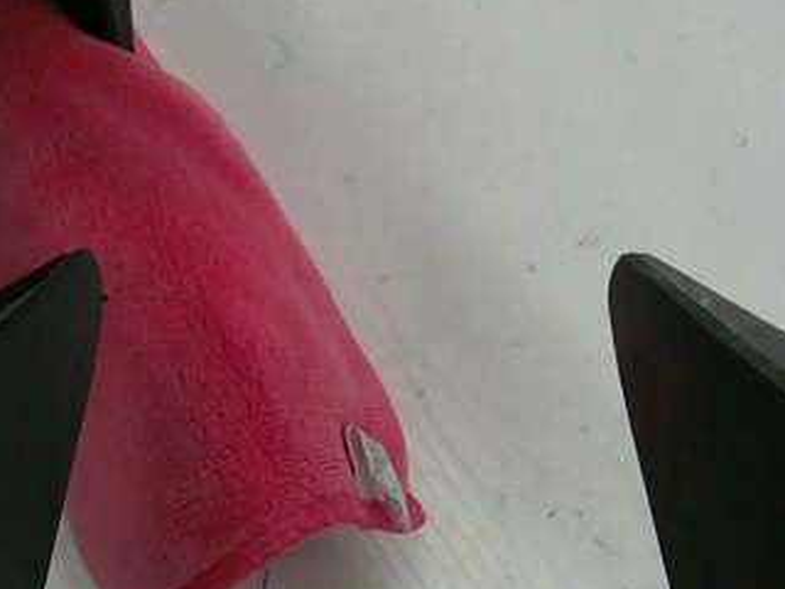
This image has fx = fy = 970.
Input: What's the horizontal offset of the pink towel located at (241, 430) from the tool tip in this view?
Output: 2.0 centimeters to the left
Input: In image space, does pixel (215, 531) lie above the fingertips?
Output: no
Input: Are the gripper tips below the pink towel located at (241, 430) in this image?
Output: no
